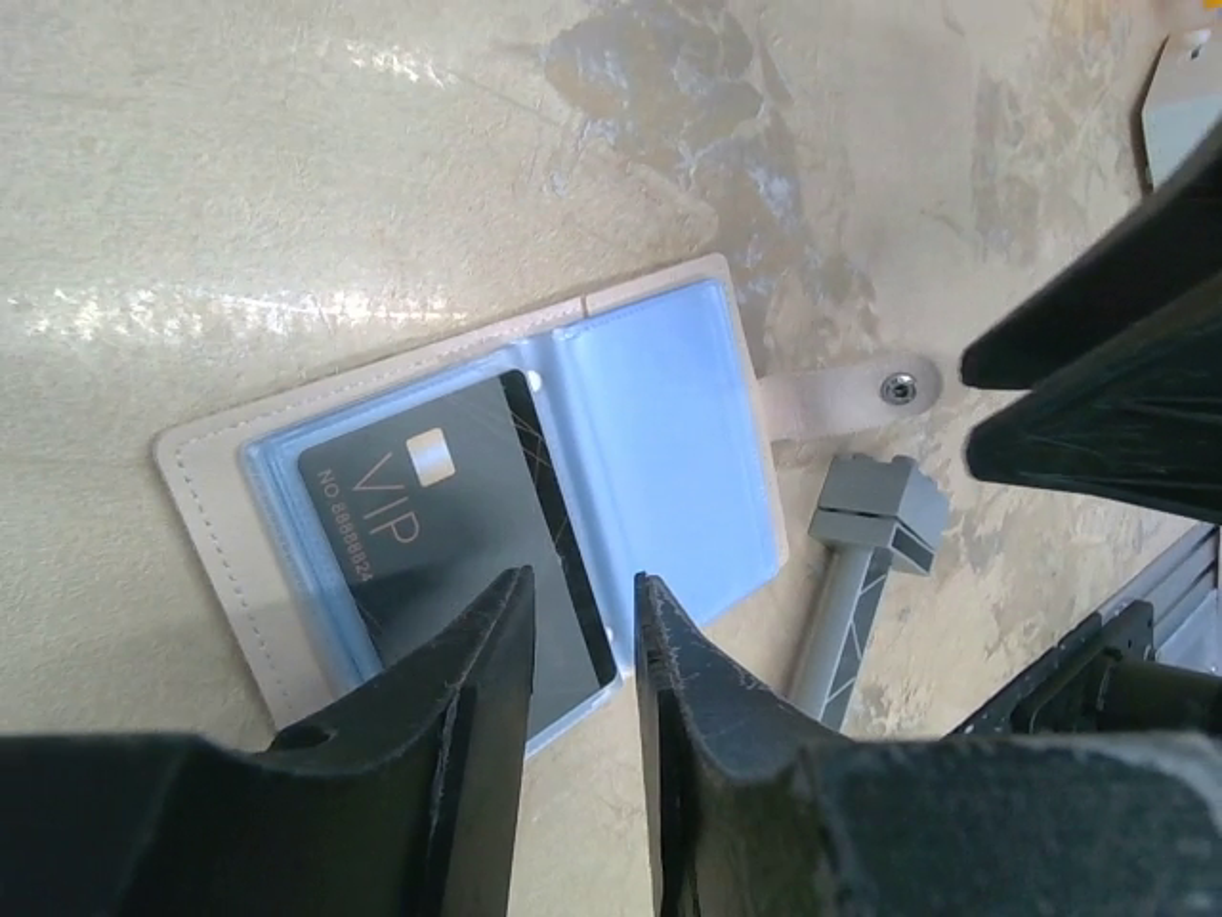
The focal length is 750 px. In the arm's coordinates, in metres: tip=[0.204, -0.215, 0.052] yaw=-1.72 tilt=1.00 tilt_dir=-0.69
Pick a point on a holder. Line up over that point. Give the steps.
Holder: pixel (659, 411)
Spot straight below the gripper: (505, 566)
Offset right in the picture ≈ 0.050 m
Offset up in the picture ≈ 0.037 m
Picture right, in the arm's axes = (cos(yaw), sin(yaw)) = (cos(-1.72), sin(-1.72)) = (-0.149, -0.989)
Picture up, in the arm's axes = (-sin(yaw), cos(yaw)) = (0.989, -0.149)
Move = offset right × picture right + offset up × picture up = 0.050 × (-0.149, -0.989) + 0.037 × (0.989, -0.149) = (0.029, -0.055) m
Target = tip + move = (0.204, -0.215) + (0.029, -0.055) = (0.233, -0.270) m
Distance to move = √(0.029² + (-0.055)²) = 0.062 m
Already lined up (within 0.02 m)? 0.062 ≥ 0.02, so no
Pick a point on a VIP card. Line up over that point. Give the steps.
VIP card: pixel (449, 526)
Spot straight below the gripper: (505, 566)
Offset right in the picture ≈ -0.014 m
Offset up in the picture ≈ 0.010 m
Picture right, in the arm's axes = (cos(yaw), sin(yaw)) = (cos(-1.72), sin(-1.72)) = (-0.149, -0.989)
Picture up, in the arm's axes = (-sin(yaw), cos(yaw)) = (0.989, -0.149)
Move = offset right × picture right + offset up × picture up = -0.014 × (-0.149, -0.989) + 0.010 × (0.989, -0.149) = (0.012, 0.012) m
Target = tip + move = (0.204, -0.215) + (0.012, 0.012) = (0.216, -0.203) m
Distance to move = √(0.012² + 0.012²) = 0.017 m
Already lined up (within 0.02 m)? 0.017 < 0.02, so yes
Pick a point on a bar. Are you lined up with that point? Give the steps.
Bar: pixel (863, 558)
Spot straight below the gripper: (505, 566)
Offset right in the picture ≈ 0.135 m
Offset up in the picture ≈ -0.011 m
Picture right, in the arm's axes = (cos(yaw), sin(yaw)) = (cos(-1.72), sin(-1.72)) = (-0.149, -0.989)
Picture up, in the arm's axes = (-sin(yaw), cos(yaw)) = (0.989, -0.149)
Move = offset right × picture right + offset up × picture up = 0.135 × (-0.149, -0.989) + (-0.011) × (0.989, -0.149) = (-0.031, -0.132) m
Target = tip + move = (0.204, -0.215) + (-0.031, -0.132) = (0.173, -0.347) m
Distance to move = √((-0.031)² + (-0.132)²) = 0.136 m
Lined up (within 0.02 m)? 0.136 ≥ 0.02, so no
